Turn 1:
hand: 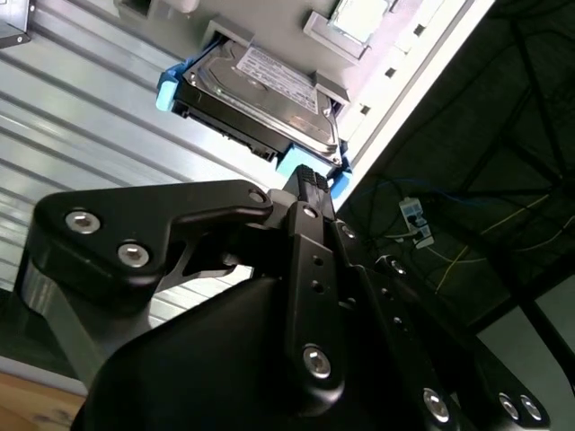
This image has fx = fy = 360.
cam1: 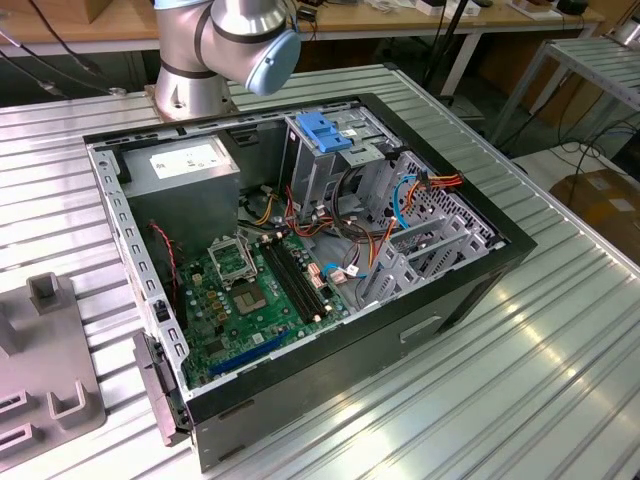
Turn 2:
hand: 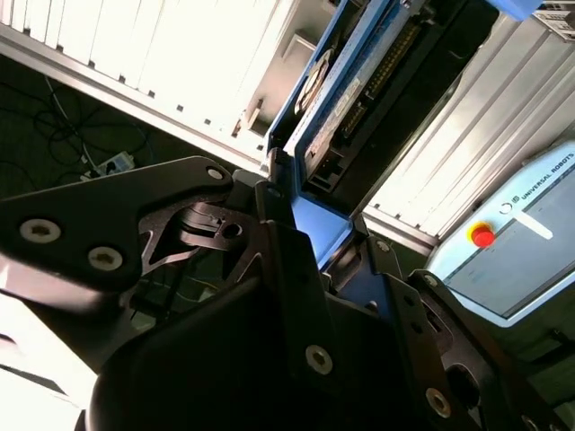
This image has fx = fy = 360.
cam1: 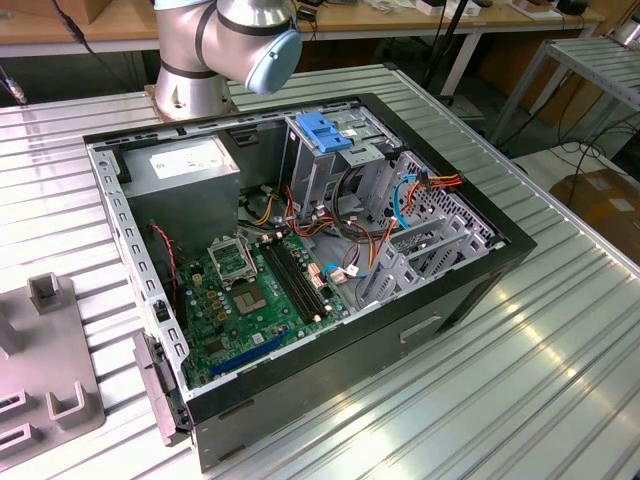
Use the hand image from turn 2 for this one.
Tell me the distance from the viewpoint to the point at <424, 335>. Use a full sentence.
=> Looking through the camera, the point at <424, 335> is about 8.9 cm away.
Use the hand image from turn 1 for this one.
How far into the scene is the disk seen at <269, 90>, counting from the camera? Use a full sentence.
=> As far as I can tell, the disk seen at <269, 90> is 22.5 cm from the camera.
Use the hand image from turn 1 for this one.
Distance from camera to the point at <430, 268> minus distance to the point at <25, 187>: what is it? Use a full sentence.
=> Along the optical axis, the point at <430, 268> is offset behind the point at <25, 187> by 111.5 cm.
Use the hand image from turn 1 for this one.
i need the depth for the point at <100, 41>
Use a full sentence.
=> The distance from the camera to the point at <100, 41> is 31.8 cm.
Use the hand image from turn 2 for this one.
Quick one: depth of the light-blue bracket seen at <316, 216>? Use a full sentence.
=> The z-distance from the camera to the light-blue bracket seen at <316, 216> is 13.2 cm.
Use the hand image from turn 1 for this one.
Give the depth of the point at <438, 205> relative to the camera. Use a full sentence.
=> The camera is separated from the point at <438, 205> by 135.0 cm.
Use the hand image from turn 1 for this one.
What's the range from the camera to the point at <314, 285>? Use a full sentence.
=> The scene depth at the point at <314, 285> is 8.6 cm.
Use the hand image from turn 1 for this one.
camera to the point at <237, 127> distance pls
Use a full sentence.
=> The camera sees the point at <237, 127> at a depth of 19.6 cm.
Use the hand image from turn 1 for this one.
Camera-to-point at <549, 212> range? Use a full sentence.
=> As far as I can tell, the point at <549, 212> is 135.2 cm from the camera.
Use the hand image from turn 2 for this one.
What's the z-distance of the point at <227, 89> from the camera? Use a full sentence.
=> The distance between the lens and the point at <227, 89> is 46.4 cm.
